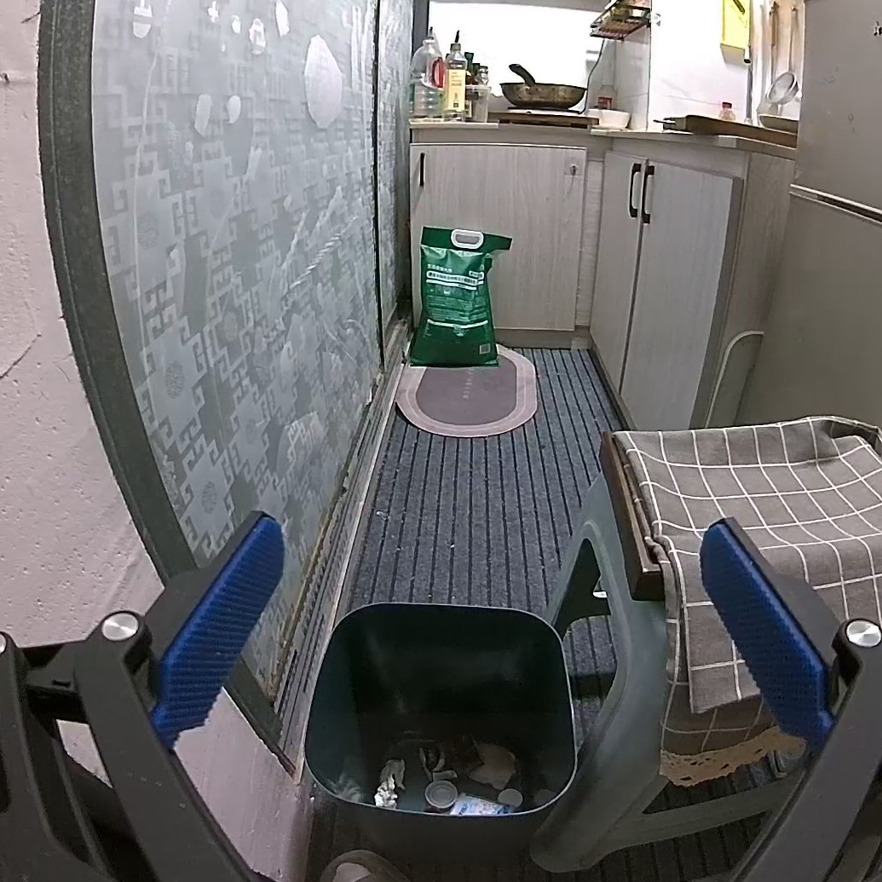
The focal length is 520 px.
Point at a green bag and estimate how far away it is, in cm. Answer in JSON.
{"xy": [457, 258], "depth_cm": 157.2}
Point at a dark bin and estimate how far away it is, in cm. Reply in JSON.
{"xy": [405, 670], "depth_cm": 51.3}
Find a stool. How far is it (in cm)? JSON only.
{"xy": [631, 604], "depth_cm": 34.0}
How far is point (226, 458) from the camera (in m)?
0.450
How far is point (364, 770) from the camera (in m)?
0.486
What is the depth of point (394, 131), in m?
1.358
